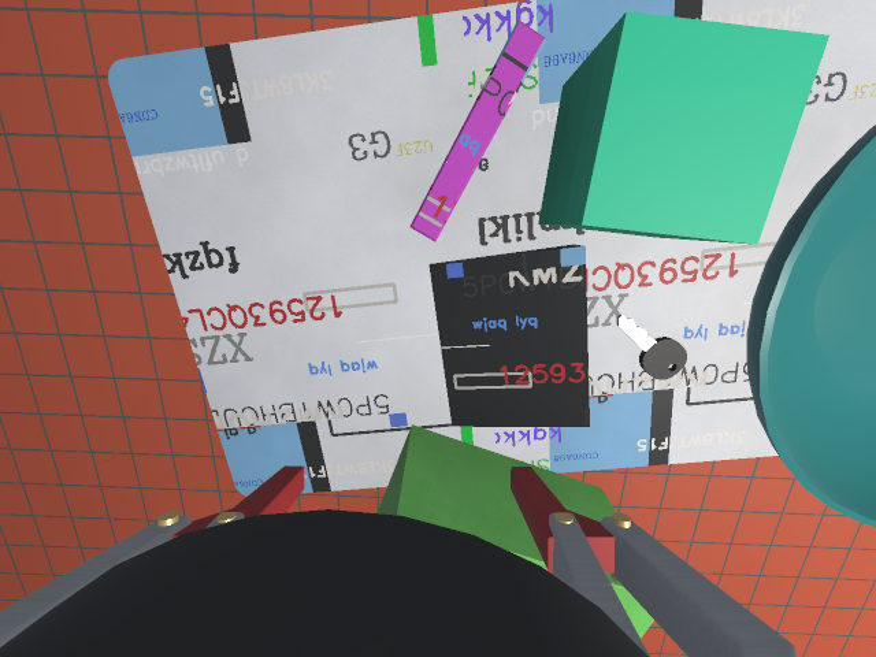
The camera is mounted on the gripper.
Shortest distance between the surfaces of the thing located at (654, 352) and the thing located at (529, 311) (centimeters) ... 1.9cm
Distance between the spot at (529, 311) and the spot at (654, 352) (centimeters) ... 6.6cm
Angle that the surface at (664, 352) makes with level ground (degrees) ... 0°
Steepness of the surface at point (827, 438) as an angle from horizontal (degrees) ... 36°
